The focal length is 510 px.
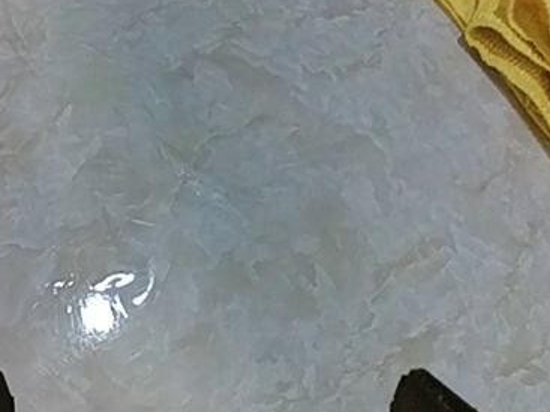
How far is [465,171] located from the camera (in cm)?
36.8

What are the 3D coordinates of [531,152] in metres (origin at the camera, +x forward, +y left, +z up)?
(0.400, -0.220, 0.040)

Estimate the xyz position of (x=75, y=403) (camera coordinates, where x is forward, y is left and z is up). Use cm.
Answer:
(23.9, 9.9, -10.6)

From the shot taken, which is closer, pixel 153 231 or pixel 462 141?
pixel 153 231

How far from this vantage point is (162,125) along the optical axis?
0.305 m

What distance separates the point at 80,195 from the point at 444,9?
353 mm

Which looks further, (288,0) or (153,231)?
(288,0)

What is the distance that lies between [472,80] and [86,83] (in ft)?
1.015

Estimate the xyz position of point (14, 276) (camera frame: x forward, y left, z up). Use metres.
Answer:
(0.249, 0.139, -0.041)

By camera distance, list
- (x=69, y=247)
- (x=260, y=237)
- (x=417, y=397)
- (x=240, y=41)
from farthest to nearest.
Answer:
(x=240, y=41) → (x=260, y=237) → (x=69, y=247) → (x=417, y=397)

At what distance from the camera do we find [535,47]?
15.81 inches

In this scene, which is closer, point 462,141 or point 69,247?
point 69,247

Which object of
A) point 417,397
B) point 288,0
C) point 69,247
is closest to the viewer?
point 417,397

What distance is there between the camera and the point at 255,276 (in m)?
0.292

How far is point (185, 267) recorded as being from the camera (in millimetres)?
281

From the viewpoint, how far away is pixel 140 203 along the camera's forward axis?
285 millimetres

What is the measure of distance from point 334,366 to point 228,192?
0.121m

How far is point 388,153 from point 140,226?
0.177 meters

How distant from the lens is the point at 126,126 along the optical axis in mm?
297

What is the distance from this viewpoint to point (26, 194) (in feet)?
0.869

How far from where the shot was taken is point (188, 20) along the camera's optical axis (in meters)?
0.338

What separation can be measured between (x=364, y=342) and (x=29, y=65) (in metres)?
0.272

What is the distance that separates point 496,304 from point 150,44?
30.1 centimetres
